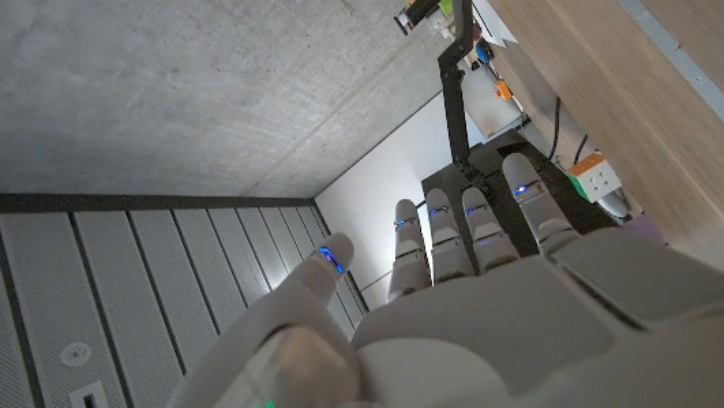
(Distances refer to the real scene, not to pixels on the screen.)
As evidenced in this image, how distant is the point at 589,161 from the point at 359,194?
2009 mm

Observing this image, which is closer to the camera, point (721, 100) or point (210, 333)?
point (721, 100)

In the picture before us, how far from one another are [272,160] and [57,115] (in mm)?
923

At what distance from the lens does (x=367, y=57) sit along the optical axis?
1498 millimetres

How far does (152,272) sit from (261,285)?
53.7 cm

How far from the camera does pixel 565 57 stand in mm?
357

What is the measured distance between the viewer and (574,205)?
2.018 ft

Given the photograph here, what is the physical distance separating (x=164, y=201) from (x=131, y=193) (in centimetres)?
14.3

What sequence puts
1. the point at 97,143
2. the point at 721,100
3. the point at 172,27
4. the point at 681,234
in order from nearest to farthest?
the point at 721,100 → the point at 681,234 → the point at 172,27 → the point at 97,143

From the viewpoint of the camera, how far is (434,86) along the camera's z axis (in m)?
2.081

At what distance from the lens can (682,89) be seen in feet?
0.678

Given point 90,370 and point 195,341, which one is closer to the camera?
point 90,370

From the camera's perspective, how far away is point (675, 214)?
0.329 metres

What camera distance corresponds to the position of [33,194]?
48.23 inches

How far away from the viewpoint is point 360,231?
2.455 metres

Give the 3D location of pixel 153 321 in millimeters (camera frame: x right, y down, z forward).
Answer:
(-831, 434, 1292)

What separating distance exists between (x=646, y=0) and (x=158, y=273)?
1683mm

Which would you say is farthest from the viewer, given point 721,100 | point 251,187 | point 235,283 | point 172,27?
point 251,187

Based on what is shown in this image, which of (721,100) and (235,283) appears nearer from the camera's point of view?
(721,100)

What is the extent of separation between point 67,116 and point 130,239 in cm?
53.8

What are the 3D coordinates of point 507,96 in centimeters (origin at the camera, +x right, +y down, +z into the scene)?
(68.0, -45.9, 134.7)

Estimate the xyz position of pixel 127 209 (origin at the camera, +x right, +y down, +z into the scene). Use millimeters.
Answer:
(-1050, 22, 1459)

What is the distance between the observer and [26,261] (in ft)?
3.653
